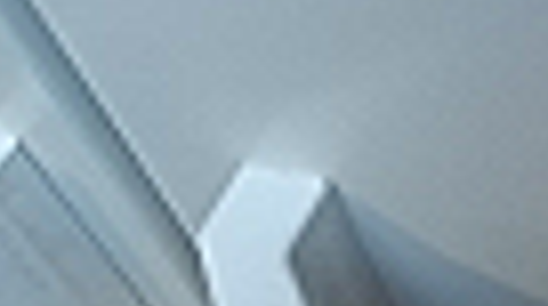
- farther object (the surface at column 487, row 285 | the surface at column 116, row 173): the surface at column 116, row 173
- direct distance the surface at column 358, row 108–the surface at column 543, row 285: 3 cm
- the surface at column 487, row 285 to the surface at column 108, row 36 dist: 6 cm
- the surface at column 543, row 285 distance to camera: 9 cm
